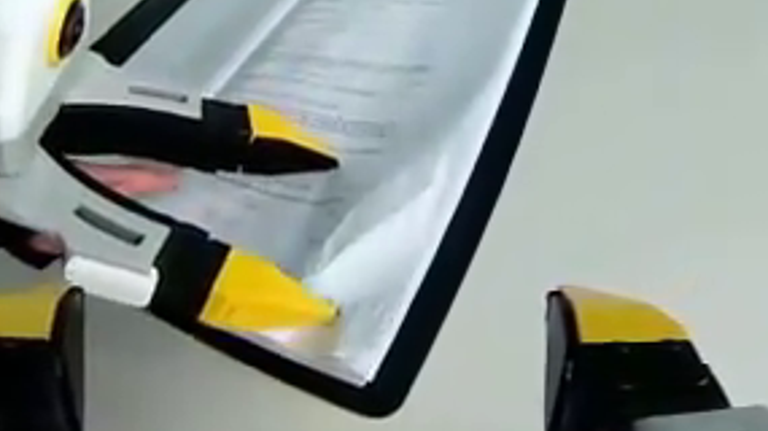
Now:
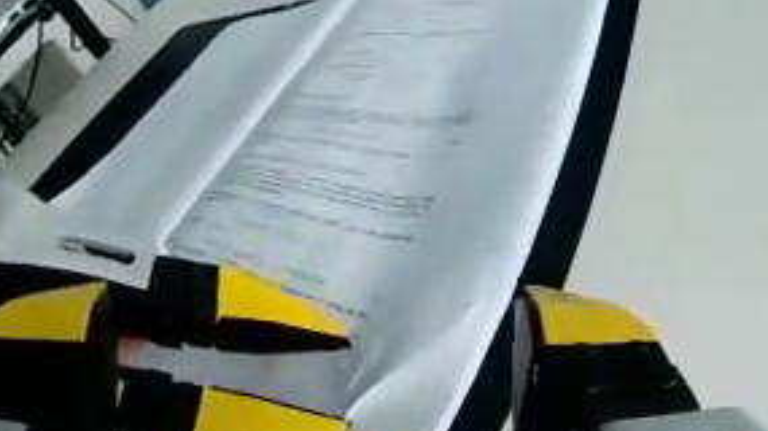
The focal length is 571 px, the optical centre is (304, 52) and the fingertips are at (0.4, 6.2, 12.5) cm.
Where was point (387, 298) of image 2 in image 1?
[361, 194]
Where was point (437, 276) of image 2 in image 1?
[401, 181]
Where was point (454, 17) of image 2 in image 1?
out of view
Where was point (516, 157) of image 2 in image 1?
[462, 99]
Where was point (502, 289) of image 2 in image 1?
[451, 197]
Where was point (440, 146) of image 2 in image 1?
[403, 88]
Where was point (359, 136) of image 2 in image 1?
[332, 77]
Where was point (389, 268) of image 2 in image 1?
[362, 173]
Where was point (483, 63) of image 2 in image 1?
[438, 26]
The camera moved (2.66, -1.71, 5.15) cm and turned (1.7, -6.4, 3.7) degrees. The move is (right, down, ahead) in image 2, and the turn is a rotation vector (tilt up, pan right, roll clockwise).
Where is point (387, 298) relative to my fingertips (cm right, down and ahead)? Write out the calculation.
Match in image 1: (361, 194)
Lens distortion: too large to triangulate
Estimated depth ≈ 18.1 cm
Right of the camera ≈ 2.8 cm
Down from the camera ≈ 8.4 cm
From the fingertips = (right, down, depth) - fingertips = (2.8, 8.4, 18.1) - (0.4, 6.2, 12.5) = (2.4, 2.2, 5.6) cm
Is that point where the fingertips would close? no
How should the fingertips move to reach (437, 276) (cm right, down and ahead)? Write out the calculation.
Match in image 1: (401, 181)
Lens distortion: too large to triangulate
Estimated depth ≈ 17.8 cm
Right of the camera ≈ 4.5 cm
Down from the camera ≈ 7.5 cm
From the fingertips = (right, down, depth) - fingertips = (4.5, 7.5, 17.8) - (0.4, 6.2, 12.5) = (4.1, 1.3, 5.3) cm
Is that point where the fingertips would close? no
